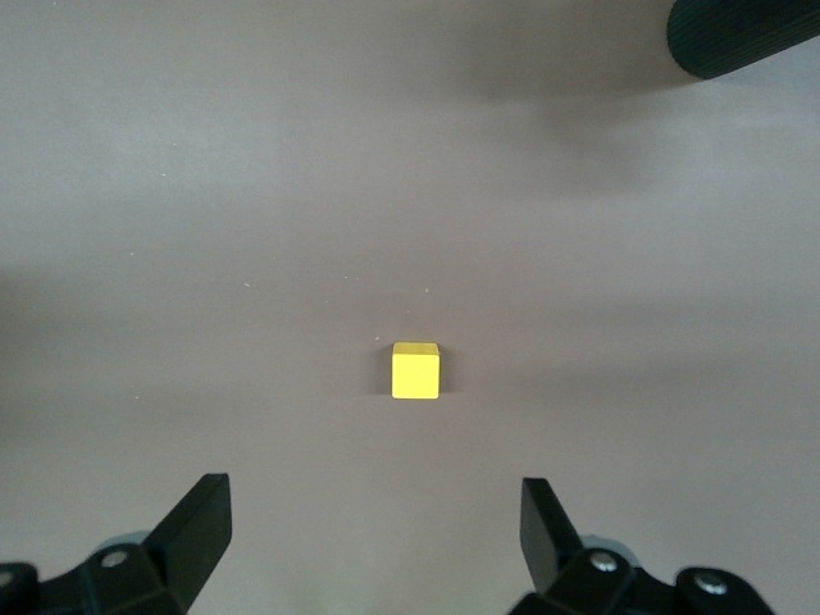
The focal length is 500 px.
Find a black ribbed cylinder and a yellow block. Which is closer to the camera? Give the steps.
Black ribbed cylinder: pixel (715, 37), depth ≈ 42.4 cm
Yellow block: pixel (417, 361), depth ≈ 52.2 cm
Depths: 42.4 < 52.2
Closer: black ribbed cylinder
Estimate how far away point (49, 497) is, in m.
0.610
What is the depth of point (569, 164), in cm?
52.4
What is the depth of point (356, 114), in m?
0.514
